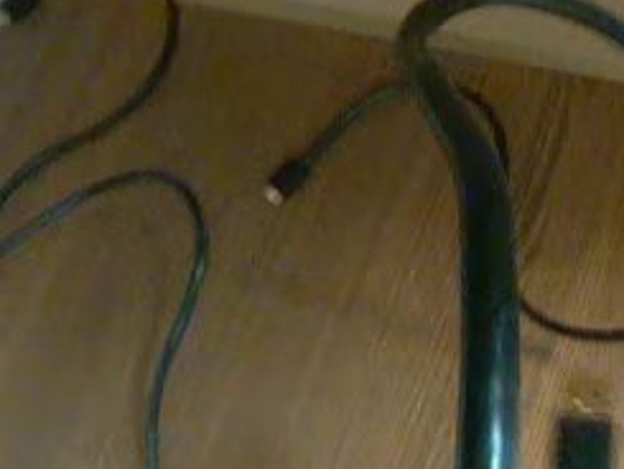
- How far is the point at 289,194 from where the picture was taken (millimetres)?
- 490mm
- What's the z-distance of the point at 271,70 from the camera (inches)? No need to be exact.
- 21in
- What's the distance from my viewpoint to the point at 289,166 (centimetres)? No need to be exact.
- 49cm
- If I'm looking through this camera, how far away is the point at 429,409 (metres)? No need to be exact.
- 0.41m
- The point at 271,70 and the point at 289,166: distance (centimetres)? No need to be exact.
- 8cm
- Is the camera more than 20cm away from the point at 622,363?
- yes
